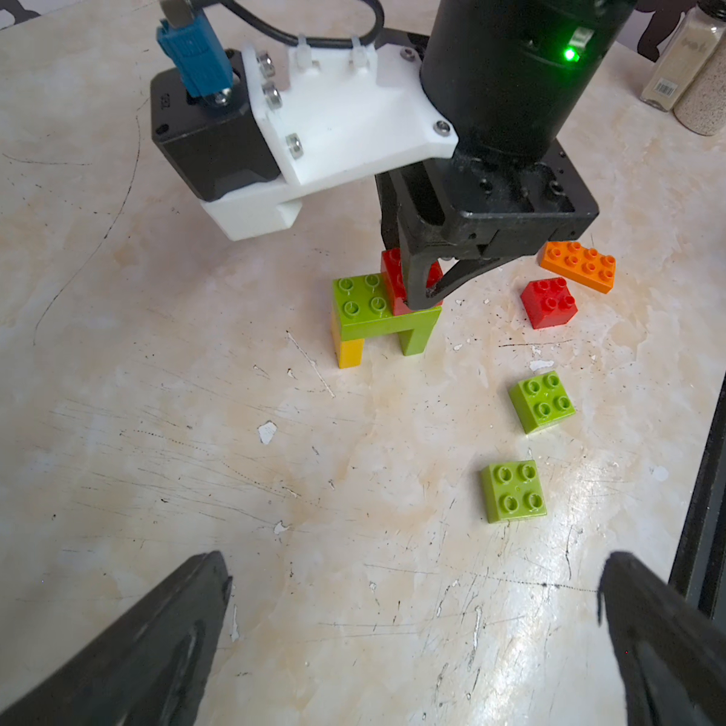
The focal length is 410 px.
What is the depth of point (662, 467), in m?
0.293
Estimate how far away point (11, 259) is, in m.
0.282
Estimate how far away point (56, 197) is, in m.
0.309
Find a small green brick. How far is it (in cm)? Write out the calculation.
Position in the image: (512, 492)
Edge pixels: (484, 495), (540, 486)
Size in the image = sqrt((540 - 484)**2 + (495 - 486)**2) = 57 px
True size ~ 3.5 cm
Distance from the camera = focal length * true size / size in the image = 410 * 3.5 / 57 = 25.2 cm
